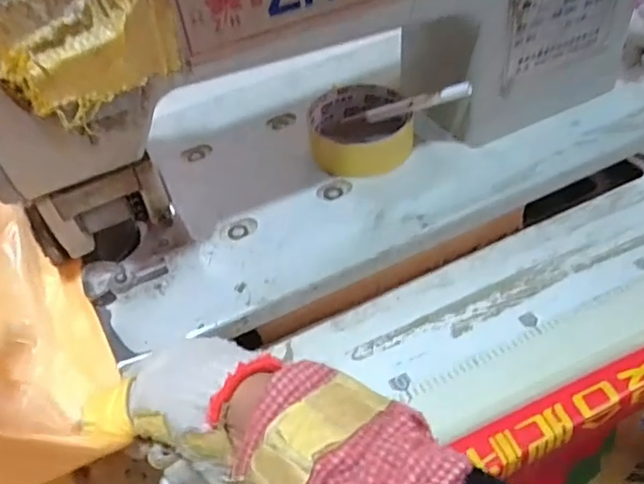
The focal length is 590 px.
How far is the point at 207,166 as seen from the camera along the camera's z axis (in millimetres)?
471

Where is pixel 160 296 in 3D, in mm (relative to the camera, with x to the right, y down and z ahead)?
(-105, 35, 381)

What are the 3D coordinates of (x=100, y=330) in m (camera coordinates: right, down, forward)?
(-0.137, 0.054, 0.364)

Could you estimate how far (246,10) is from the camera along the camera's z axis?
0.307 metres

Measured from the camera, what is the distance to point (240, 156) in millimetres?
474

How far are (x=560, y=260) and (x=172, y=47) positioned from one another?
30.9 cm

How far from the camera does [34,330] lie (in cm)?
36.1

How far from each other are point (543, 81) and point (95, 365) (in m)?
0.363

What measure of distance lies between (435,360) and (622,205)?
213mm

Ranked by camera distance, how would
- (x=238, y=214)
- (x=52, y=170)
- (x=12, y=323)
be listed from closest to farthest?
1. (x=52, y=170)
2. (x=12, y=323)
3. (x=238, y=214)

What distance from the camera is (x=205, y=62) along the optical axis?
317 millimetres

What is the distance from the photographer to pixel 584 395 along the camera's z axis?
0.358 metres

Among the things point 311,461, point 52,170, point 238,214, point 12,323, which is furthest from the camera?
point 238,214

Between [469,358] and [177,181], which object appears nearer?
[469,358]

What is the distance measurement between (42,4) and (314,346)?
0.256 m

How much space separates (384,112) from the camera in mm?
443

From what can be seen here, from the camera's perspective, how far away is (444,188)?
16.48 inches

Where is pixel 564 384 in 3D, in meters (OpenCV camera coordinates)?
(0.150, 0.088, 0.364)

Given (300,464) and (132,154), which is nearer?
(300,464)

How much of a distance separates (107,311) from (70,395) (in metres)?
0.058

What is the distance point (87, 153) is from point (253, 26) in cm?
11.2

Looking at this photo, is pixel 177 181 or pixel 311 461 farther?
pixel 177 181

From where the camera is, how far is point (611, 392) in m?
0.359
